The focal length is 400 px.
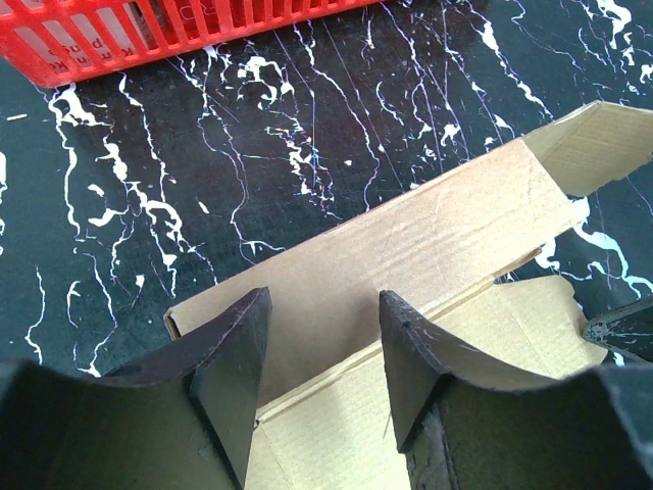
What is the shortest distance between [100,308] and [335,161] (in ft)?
0.572

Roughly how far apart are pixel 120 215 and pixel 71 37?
0.105m

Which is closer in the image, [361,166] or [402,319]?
[402,319]

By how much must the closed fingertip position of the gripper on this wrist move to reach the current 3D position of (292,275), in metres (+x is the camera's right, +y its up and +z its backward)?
(-0.012, 0.009, -0.008)

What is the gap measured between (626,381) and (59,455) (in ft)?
0.179

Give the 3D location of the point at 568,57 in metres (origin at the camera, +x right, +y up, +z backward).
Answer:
(0.199, 0.158, -0.324)

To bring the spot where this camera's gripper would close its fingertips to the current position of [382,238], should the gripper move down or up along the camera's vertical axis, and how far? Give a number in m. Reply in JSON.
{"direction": "up", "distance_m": 0.024}

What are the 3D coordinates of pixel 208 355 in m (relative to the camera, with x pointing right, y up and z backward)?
(-0.025, -0.023, -0.085)

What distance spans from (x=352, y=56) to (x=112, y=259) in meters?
0.223

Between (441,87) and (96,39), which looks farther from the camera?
(441,87)

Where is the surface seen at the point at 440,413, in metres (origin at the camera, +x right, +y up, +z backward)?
(0.020, -0.030, -0.071)

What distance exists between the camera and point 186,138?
0.270m

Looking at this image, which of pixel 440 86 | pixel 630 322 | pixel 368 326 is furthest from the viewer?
pixel 440 86

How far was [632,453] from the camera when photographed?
0.031 metres

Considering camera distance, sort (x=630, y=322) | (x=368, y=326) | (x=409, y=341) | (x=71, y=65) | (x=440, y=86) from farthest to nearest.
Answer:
(x=440, y=86) > (x=71, y=65) > (x=630, y=322) > (x=368, y=326) > (x=409, y=341)

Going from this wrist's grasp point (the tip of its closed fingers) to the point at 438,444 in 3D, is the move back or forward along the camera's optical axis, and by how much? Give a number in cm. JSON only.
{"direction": "back", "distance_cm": 7.7}

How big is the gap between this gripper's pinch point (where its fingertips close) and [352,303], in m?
0.013

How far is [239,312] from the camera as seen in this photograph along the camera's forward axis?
0.116m

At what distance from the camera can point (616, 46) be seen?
1.092ft

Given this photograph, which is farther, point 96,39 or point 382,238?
point 96,39

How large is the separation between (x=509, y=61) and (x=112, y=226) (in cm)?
32.0

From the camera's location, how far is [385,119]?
0.289 meters

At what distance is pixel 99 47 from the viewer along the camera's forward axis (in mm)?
246

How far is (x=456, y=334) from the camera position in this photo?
0.816 feet

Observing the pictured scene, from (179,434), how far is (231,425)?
3.4cm

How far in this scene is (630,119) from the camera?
0.668 ft

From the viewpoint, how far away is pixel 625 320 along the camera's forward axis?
8.99 inches
